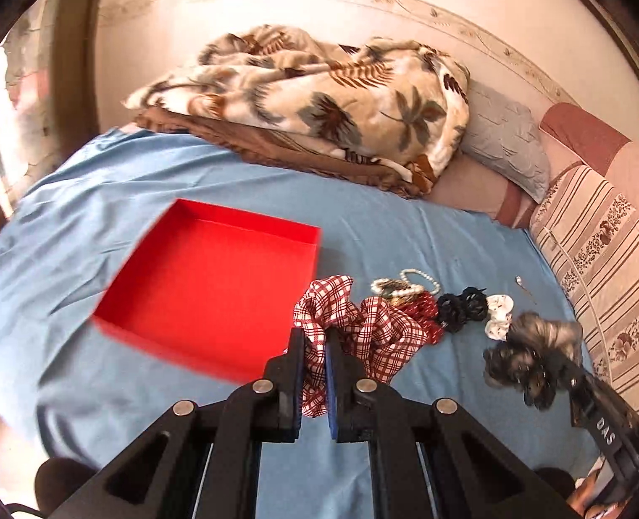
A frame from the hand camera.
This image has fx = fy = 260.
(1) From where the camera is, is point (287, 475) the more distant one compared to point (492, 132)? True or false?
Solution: false
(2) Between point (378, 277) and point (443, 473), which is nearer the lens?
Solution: point (443, 473)
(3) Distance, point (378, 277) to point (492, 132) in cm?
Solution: approximately 51 centimeters
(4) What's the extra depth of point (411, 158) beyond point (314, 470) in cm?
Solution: approximately 39 centimeters
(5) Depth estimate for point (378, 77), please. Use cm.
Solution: approximately 48 centimeters
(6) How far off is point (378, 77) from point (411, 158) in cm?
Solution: approximately 21 centimeters
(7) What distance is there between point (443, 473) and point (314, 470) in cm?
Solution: approximately 20 centimeters
